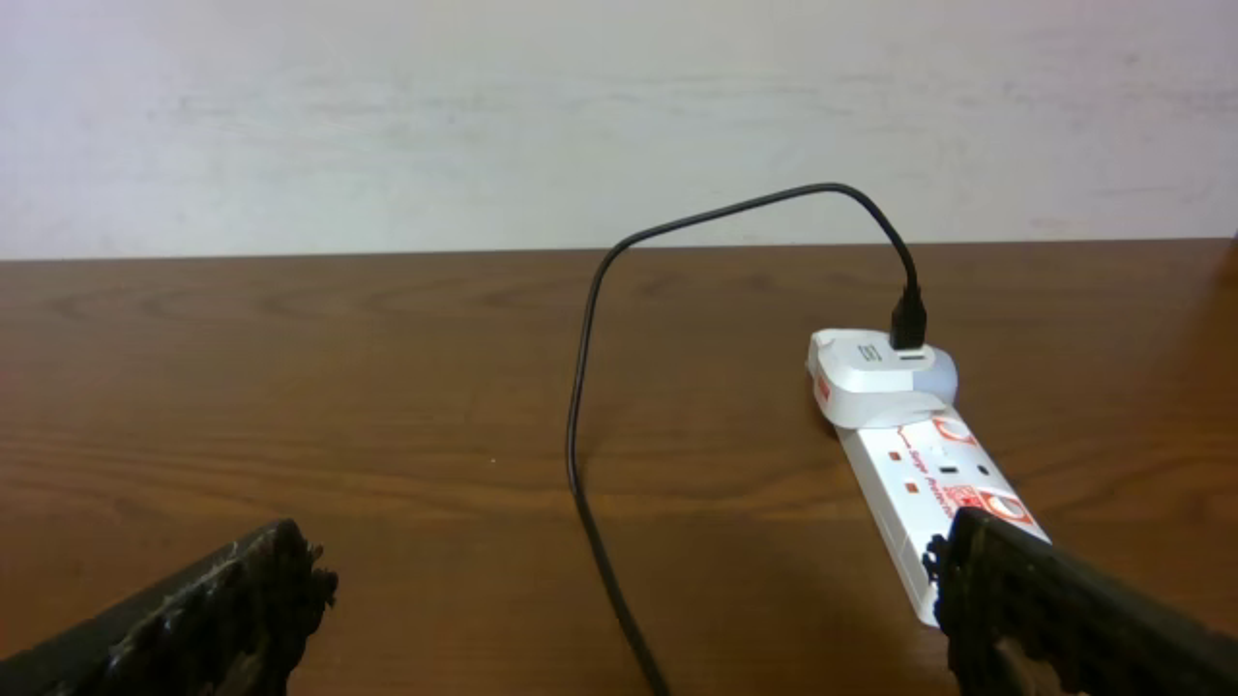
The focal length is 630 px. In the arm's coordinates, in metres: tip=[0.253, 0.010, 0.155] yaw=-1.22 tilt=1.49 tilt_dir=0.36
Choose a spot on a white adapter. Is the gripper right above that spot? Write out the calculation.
White adapter: pixel (883, 387)
Where the gripper would land: below the picture
Gap right in the picture ≈ 0.130 m
Gap up in the picture ≈ 0.203 m
Picture right, in the arm's axes = (cos(yaw), sin(yaw)) = (cos(-1.22), sin(-1.22)) = (0.344, -0.939)
Picture up, in the arm's axes = (-sin(yaw), cos(yaw)) = (0.939, 0.344)
Move = gap right * picture right + gap up * picture up = 0.130 * (0.344, -0.939) + 0.203 * (0.939, 0.344) = (0.235, -0.052) m
Goal = tip + move = (0.253, 0.010) + (0.235, -0.052) = (0.488, -0.042) m
Distance to move = sqrt(0.235^2 + (-0.052)^2) = 0.241 m
Lined up (within 0.02 m)? 0.241 >= 0.02, so no
